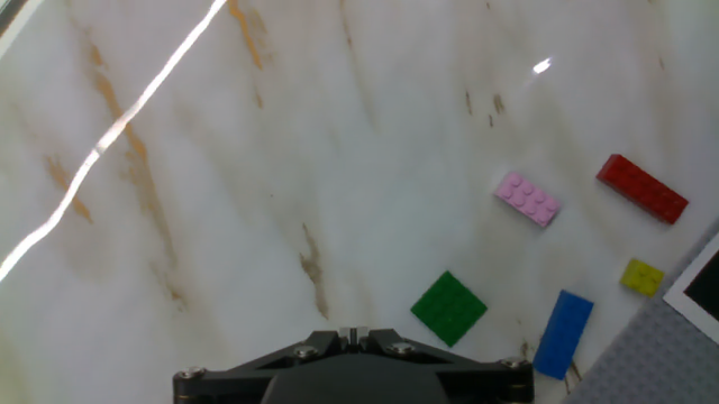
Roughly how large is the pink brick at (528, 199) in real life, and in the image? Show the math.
Actual span ≈ 3.5 cm
Edge pixels: (502, 181), (553, 216)
Apparent span = √((553 - 502)² + (216 - 181)²) = 62 px
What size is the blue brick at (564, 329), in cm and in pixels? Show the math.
Actual span ≈ 4.8 cm
Edge pixels: (547, 375), (577, 296)
Apparent span = √((577 - 547)² + (375 - 296)²) = 85 px
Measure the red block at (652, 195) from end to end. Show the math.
Actual span ≈ 5.1 cm
Edge pixels: (606, 164), (680, 215)
Apparent span = √((680 - 606)² + (215 - 164)²) = 90 px
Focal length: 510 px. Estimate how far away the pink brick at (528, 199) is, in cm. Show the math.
Distance = focal length · actual span / apparent span = 510 · 3.5 / 62 = 28.8 cm
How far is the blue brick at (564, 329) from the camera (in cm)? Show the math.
Distance = focal length · actual span / apparent span = 510 · 4.8 / 85 = 28.8 cm
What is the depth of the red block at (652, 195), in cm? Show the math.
Distance = focal length · actual span / apparent span = 510 · 5.1 / 90 = 28.9 cm
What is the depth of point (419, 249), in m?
0.30
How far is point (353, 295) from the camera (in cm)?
30.0
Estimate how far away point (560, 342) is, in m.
0.29
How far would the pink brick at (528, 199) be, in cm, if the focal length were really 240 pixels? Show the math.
Distance = focal length · actual span / apparent span = 240 · 3.5 / 62 = 13.5 cm
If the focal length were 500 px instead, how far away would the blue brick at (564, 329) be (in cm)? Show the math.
Distance = focal length · actual span / apparent span = 500 · 4.8 / 85 = 28.2 cm
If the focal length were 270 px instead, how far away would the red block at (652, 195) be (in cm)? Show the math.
Distance = focal length · actual span / apparent span = 270 · 5.1 / 90 = 15.3 cm
